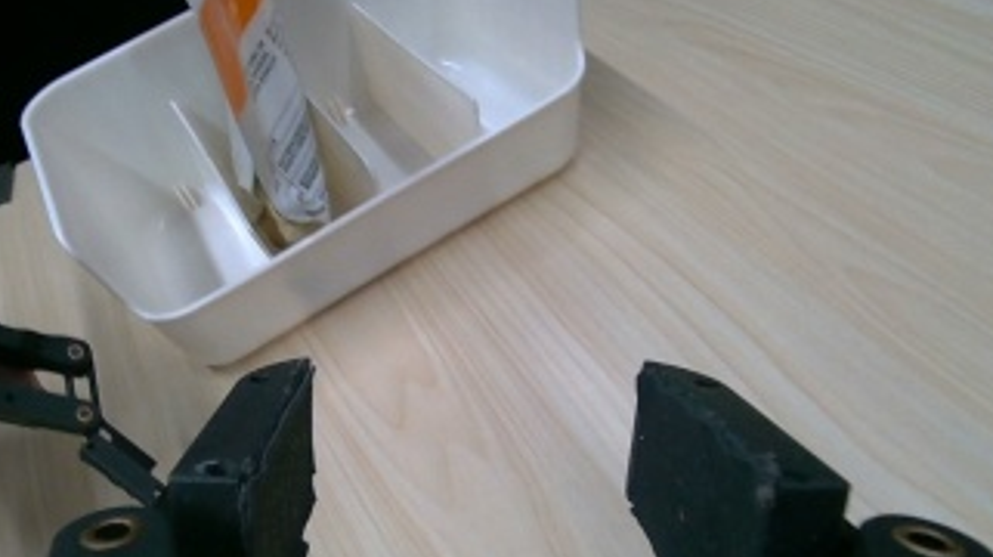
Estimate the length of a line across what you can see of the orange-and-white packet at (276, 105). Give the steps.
Actual span ≈ 3.2 cm
Edges: (232, 118), (303, 98)
Span in the image = √((303 - 232)² + (118 - 98)²) = 74 px
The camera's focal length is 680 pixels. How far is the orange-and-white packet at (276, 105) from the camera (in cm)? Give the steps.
Distance = focal length · actual span / span in the image = 680 · 3.2 / 74 = 29.4 cm
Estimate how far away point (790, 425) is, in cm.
23.4
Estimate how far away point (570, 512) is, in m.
0.237
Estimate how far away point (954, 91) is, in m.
0.300
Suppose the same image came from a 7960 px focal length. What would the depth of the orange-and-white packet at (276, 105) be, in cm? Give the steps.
Distance = focal length · actual span / span in the image = 7960 · 3.2 / 74 = 344.2 cm
